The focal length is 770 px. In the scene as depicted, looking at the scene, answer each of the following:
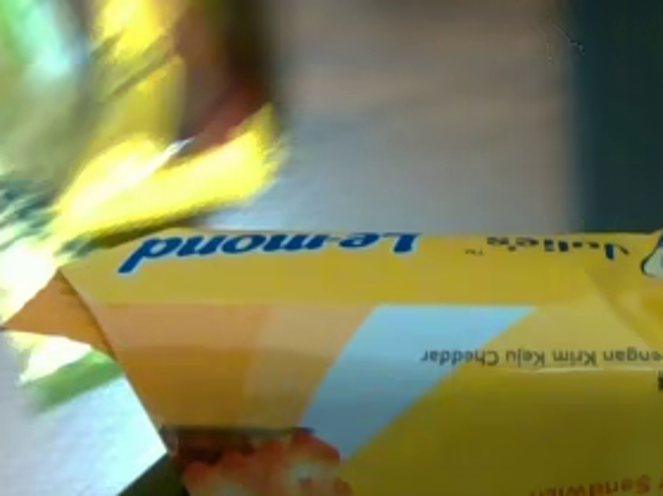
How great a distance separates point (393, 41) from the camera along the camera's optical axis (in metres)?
0.201

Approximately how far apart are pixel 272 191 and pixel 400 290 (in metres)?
0.145

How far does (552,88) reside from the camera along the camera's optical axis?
20.3 cm

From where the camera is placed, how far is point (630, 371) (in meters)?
0.065

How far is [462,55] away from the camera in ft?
0.660

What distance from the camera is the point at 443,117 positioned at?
0.207 m

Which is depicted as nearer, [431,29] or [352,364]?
[352,364]

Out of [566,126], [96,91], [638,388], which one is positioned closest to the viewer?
[638,388]

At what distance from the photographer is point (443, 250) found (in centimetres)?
7.6

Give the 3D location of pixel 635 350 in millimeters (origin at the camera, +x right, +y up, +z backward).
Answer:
(27, -9, -66)

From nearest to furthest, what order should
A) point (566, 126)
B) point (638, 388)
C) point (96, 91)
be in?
point (638, 388) < point (96, 91) < point (566, 126)

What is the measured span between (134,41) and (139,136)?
2.1cm

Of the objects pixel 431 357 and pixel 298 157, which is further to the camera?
pixel 298 157

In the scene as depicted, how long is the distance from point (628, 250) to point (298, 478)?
0.038 meters

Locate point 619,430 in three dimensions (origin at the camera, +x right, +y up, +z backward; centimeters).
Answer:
(2.5, -1.6, -6.6)

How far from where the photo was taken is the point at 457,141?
20.9cm

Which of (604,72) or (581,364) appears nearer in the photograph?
(581,364)

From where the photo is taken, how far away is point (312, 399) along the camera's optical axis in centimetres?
7.2

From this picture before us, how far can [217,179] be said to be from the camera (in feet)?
0.609

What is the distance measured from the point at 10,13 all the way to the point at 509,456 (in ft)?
0.546

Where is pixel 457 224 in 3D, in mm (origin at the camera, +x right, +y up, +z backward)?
(36, 7, -216)

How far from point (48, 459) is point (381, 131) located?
0.137 meters
